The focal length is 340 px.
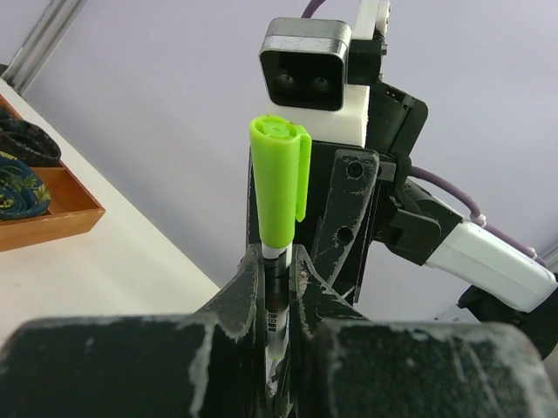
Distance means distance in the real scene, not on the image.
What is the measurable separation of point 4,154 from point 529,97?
80.4cm

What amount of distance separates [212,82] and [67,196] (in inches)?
13.22

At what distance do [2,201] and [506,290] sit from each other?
0.569 metres

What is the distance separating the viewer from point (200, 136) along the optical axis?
68.8 centimetres

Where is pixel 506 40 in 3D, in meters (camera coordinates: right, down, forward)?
(0.389, -0.293, 0.587)

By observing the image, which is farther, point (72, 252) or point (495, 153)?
point (495, 153)

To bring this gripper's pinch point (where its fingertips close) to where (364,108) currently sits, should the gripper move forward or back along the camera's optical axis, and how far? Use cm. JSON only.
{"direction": "forward", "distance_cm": 3.4}

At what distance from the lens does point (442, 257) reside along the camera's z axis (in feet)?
1.016

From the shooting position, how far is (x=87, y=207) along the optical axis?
1.630ft

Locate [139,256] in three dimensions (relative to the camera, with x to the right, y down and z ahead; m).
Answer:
(-0.238, 0.079, 0.555)

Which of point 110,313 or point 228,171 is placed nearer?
point 110,313

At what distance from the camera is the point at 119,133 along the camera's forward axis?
2.323ft

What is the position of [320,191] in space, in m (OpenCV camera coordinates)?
(0.019, -0.009, 0.182)

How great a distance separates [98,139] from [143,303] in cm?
41.2

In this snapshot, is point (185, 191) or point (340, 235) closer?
point (340, 235)

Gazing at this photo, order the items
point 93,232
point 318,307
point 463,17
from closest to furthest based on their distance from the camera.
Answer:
1. point 318,307
2. point 93,232
3. point 463,17

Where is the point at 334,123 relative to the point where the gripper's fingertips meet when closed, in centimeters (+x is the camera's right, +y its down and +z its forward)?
(3.0, -6.5, 3.5)

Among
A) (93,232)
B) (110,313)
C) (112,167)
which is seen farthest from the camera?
(112,167)

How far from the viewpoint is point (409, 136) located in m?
0.258

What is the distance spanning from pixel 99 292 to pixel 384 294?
0.520 m

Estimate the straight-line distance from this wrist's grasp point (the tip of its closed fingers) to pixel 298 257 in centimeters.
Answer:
2.6

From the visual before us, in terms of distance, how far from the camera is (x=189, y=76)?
26.33 inches

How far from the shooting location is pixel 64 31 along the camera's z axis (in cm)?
68.1

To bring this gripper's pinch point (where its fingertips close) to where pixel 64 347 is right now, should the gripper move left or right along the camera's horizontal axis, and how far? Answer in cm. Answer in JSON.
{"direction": "left", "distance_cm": 1.9}

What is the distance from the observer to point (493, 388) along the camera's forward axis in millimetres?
30

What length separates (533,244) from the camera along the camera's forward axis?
0.644m

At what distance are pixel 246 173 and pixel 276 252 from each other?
59.5 cm
